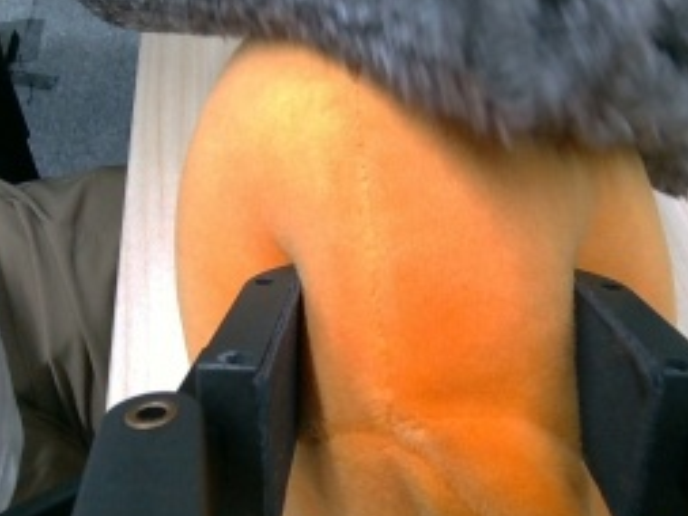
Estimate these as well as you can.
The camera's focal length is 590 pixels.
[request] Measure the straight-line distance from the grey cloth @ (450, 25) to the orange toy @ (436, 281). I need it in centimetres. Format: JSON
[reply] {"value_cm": 3.3}
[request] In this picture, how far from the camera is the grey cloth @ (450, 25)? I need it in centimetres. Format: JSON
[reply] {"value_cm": 7.5}
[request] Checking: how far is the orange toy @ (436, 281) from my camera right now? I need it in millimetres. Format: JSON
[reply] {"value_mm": 81}
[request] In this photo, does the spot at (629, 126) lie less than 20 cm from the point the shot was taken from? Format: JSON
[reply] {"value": true}
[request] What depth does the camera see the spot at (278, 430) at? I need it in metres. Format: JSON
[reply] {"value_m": 0.077}
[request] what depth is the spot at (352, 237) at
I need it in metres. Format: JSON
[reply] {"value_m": 0.082}
